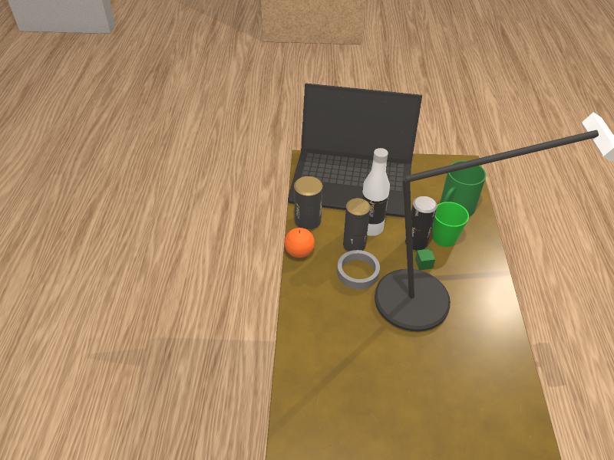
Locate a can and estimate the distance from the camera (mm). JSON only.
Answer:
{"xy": [422, 221], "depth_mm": 1252}

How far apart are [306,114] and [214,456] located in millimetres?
989

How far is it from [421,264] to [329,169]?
38.8cm

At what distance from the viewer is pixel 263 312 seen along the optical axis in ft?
6.37

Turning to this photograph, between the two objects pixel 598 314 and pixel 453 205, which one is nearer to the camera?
pixel 453 205

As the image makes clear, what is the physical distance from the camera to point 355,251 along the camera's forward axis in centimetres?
129.4

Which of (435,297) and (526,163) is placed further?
(526,163)

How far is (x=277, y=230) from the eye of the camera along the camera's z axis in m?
2.21

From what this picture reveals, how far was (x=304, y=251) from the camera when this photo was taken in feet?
4.18

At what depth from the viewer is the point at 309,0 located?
303.6 centimetres

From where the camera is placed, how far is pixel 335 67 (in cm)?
304.5

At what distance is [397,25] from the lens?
3.37m

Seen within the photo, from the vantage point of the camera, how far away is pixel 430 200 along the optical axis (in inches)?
49.35

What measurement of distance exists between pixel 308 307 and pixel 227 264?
0.92m

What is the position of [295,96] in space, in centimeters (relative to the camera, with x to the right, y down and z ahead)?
(-5.6, -66.9, 284.6)

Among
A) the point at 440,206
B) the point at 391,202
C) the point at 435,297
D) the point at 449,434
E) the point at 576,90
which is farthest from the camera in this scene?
the point at 576,90

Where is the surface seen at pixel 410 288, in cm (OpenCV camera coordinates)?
(21.7, 12.3, 118.8)

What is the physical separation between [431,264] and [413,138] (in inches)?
15.26
